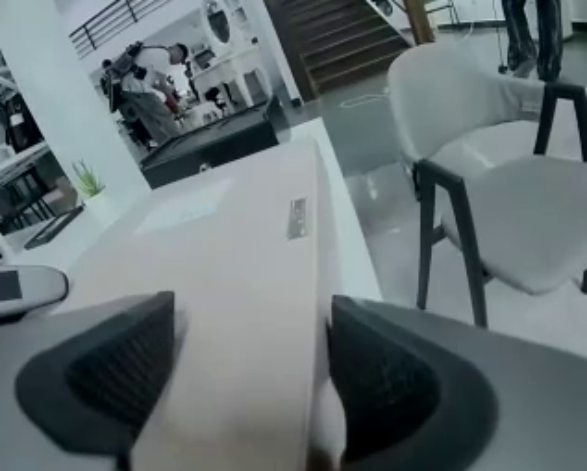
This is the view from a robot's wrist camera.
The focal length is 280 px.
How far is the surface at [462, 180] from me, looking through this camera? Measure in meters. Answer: about 0.464 meters
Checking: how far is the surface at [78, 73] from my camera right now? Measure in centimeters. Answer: about 93.7 centimeters
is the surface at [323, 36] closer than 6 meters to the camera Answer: yes
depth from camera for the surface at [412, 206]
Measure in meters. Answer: about 1.470 meters
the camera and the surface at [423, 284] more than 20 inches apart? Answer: yes
